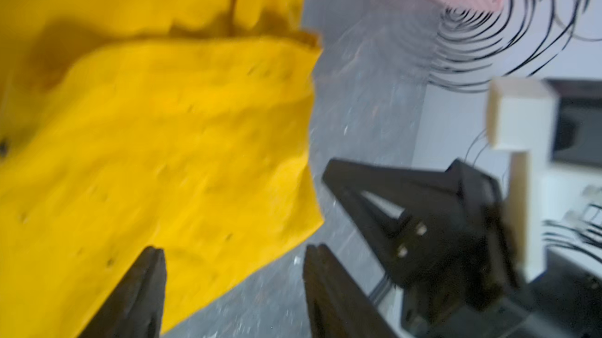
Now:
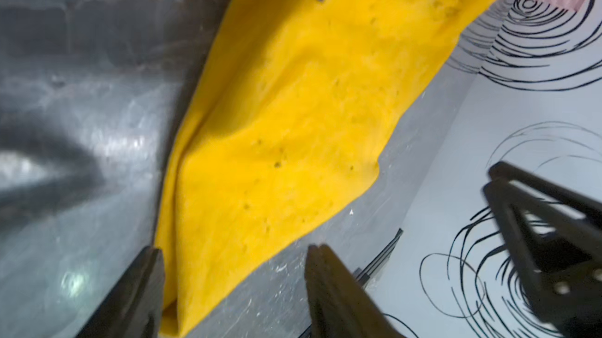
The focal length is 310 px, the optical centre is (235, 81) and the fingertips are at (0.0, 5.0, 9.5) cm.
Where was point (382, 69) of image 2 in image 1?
[226, 139]
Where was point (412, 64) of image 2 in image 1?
[271, 123]
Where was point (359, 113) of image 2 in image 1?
[215, 183]
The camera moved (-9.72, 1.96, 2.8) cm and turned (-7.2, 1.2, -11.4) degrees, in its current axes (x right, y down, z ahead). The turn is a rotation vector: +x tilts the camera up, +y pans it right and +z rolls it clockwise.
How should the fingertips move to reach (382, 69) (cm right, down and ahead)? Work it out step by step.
Same point in image 1: (226, 139)
Lens distortion: small
With the camera's turn undone = (226, 139) rotated by (7.2, -1.2, 11.4) degrees = (212, 96)
Parallax in x = 212 − 382 = -170 px
Pixels from centre = 212 − 235 = -23 px
Depth = (focal length × move right − pixels from centre × move ahead) / parallax = (310 × (-9.72) − (-23) × 2.8) / (-170) = (-3013.2 − (-64.4)) / (-170) = -2948.8 / (-170) = 17.3 cm
Right of the camera = (x − centre x) × depth / focal length = (382 − 235) × 17.3 / 310 = 8.2 cm
Down from the camera = (y − centre y) × depth / focal length = (69 − 81) × 17.3 / 310 = -0.7 cm
Offset = (right, down, depth) − fingertips = (8.2, -0.7, 17.3) − (0.0, 5.0, 9.5) = (8.2, -5.7, 7.8) cm
Between the fingers? no
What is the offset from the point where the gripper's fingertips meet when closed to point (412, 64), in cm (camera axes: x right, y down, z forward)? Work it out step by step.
Same point in image 1: (271, 123)
Lens distortion: small
With the camera's turn undone = (271, 123) rotated by (7.2, -1.2, 11.4) degrees = (259, 90)
Parallax in x = 259 − 412 = -153 px
Pixels from centre = 259 − 235 = 24 px
Depth = (focal length × move right − pixels from centre × move ahead) / parallax = (310 × (-9.72) − 24 × 2.8) / (-153) = (-3013.2 − 67.2) / (-153) = -3080.4 / (-153) = 20.1 cm
Right of the camera = (x − centre x) × depth / focal length = (412 − 235) × 20.1 / 310 = 11.5 cm
Down from the camera = (y − centre y) × depth / focal length = (64 − 81) × 20.1 / 310 = -1.1 cm
Offset = (right, down, depth) − fingertips = (11.5, -1.1, 20.1) − (0.0, 5.0, 9.5) = (11.5, -6.1, 10.6) cm
Between the fingers? no
